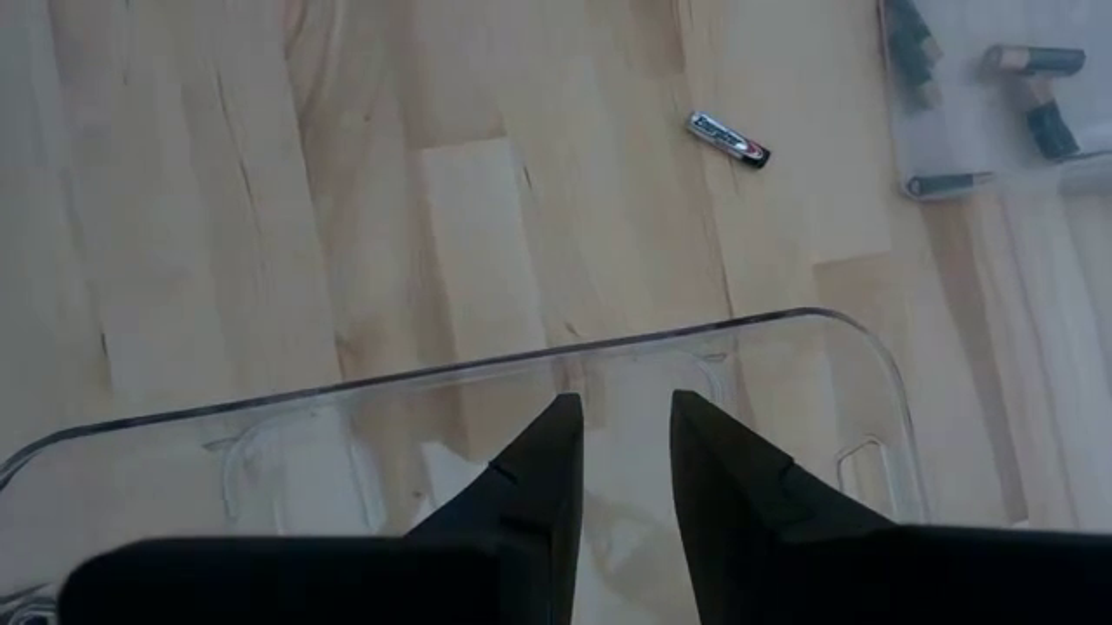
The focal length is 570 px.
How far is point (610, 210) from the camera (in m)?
0.27
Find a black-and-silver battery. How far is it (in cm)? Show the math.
Pixel: (708, 129)
Edges: (689, 118), (767, 162)
Size in the image = √((767 - 689)² + (162 - 118)²) = 90 px
Actual size ≈ 4.4 cm
Distance from the camera = focal length · actual size / size in the image = 570 · 4.4 / 90 = 27.9 cm
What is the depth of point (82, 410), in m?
0.23
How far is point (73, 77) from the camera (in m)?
0.24
